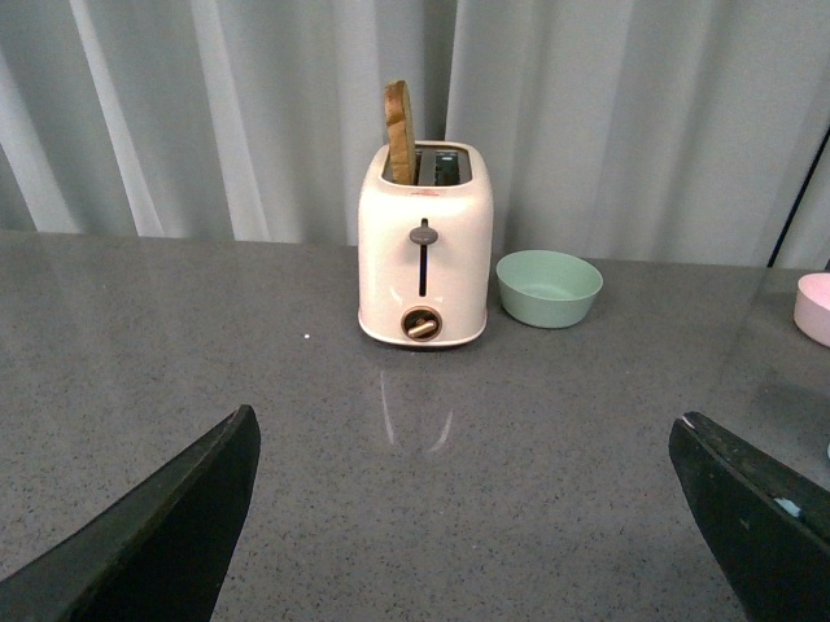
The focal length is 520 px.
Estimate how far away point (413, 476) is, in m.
0.397
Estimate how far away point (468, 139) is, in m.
0.645
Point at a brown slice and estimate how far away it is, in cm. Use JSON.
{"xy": [396, 93], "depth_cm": 48.5}
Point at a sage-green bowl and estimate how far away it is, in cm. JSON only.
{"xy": [549, 288], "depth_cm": 64.7}
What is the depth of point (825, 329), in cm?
55.2
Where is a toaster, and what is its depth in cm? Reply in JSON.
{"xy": [424, 233], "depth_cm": 44.0}
